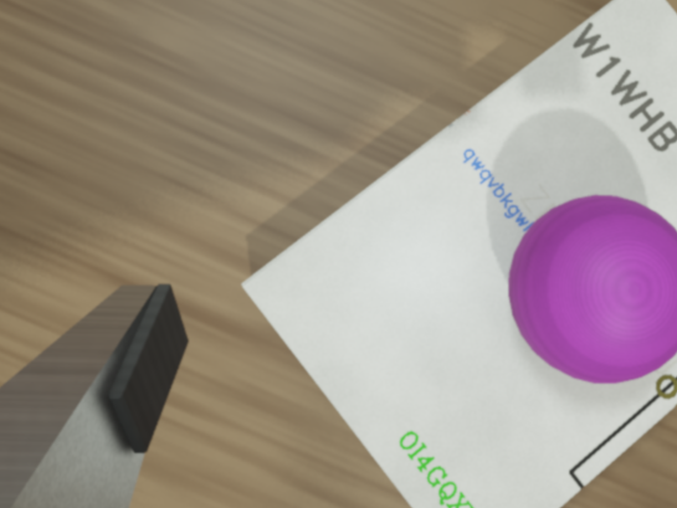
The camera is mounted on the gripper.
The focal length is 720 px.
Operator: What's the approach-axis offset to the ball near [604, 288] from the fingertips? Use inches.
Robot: 1.8in
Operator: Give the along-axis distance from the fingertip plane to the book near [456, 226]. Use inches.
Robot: 3.8in
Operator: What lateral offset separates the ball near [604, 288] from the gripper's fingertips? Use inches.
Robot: right by 1.6in
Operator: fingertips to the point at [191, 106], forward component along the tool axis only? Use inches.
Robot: 5.3in
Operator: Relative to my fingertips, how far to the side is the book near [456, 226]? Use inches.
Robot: right by 0.1in
